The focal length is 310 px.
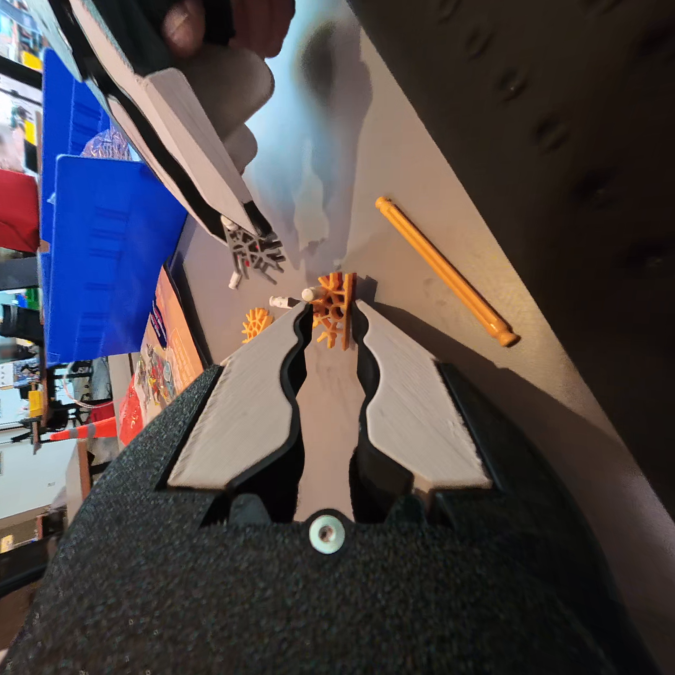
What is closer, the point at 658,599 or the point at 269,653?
the point at 269,653

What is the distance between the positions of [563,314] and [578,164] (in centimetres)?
4.0

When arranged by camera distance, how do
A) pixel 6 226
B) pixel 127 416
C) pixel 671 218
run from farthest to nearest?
pixel 6 226 > pixel 127 416 > pixel 671 218

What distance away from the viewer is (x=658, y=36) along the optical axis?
7.2 cm

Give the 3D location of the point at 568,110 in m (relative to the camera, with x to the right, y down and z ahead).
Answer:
(0.062, -0.061, 0.083)

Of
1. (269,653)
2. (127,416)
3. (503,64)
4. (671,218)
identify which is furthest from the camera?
(127,416)

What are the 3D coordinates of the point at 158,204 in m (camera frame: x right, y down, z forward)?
(-0.172, -0.128, 0.292)

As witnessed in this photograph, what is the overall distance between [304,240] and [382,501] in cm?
15.1

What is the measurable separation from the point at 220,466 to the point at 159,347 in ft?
1.120

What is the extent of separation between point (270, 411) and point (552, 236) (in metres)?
0.092

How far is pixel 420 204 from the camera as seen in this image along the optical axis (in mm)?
135

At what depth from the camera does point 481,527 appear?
0.056 m

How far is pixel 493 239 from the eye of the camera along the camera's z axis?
0.115 meters

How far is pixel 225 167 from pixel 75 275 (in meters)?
0.276

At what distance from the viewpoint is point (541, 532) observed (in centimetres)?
5.6

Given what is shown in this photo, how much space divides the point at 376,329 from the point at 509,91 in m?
0.082

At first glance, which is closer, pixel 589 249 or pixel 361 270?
pixel 589 249

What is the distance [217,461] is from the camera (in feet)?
0.219

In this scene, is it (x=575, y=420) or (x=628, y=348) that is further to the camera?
(x=575, y=420)

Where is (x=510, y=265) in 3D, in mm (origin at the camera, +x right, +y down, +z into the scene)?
(62, -26, 111)

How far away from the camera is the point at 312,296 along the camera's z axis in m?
0.139

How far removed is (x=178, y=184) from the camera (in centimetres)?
15.9

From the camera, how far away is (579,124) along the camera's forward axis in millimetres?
82
